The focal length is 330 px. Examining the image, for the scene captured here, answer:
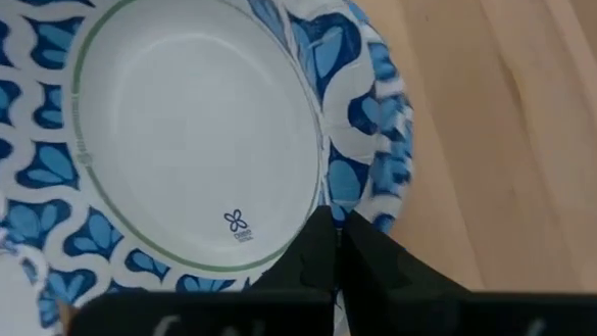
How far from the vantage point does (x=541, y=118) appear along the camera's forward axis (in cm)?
19.9

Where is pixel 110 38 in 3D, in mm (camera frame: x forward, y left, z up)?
(158, 90, 62)

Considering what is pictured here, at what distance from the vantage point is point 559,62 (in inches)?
7.94

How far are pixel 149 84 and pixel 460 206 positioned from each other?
191mm

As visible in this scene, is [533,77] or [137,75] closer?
[137,75]

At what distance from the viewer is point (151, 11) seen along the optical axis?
0.503ft

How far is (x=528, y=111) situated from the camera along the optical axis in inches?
7.95

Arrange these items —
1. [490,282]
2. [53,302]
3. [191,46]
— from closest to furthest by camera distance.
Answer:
[191,46]
[490,282]
[53,302]

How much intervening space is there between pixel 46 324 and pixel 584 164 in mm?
350

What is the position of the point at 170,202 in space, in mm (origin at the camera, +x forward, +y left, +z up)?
(170, 66, -18)

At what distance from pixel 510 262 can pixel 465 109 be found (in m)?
0.097

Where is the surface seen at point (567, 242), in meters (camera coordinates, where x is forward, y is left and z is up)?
(0.185, -0.154, -0.043)

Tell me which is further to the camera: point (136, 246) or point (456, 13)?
point (456, 13)

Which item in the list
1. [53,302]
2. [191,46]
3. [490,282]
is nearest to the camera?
[191,46]

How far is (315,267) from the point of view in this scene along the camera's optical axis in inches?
2.59

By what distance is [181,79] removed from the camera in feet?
0.527

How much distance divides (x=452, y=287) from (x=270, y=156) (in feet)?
0.352

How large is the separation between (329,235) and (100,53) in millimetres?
148

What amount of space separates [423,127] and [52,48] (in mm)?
209

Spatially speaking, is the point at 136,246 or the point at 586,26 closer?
the point at 136,246

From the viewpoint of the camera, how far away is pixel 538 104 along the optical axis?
0.201m

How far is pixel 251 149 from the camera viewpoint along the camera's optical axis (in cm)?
15.8

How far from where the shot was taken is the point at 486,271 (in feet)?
0.636
